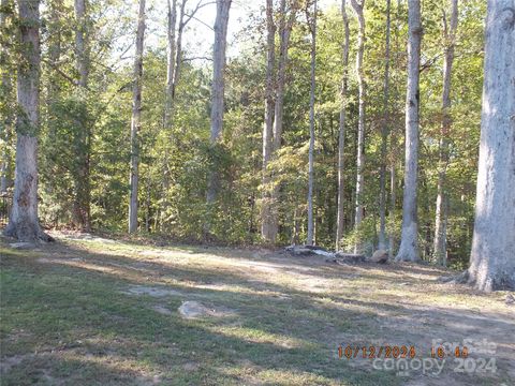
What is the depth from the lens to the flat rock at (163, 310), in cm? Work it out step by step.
Opposite edges: (153, 306), (170, 313)
True size across the view ≈ 22.4 cm
Apparent size = √((170 - 153)² + (313 - 306)²) = 18 px
Focal length ≈ 450 px
Distance = focal length × true size / apparent size = 450 × 22.4 / 18 = 560.0 cm
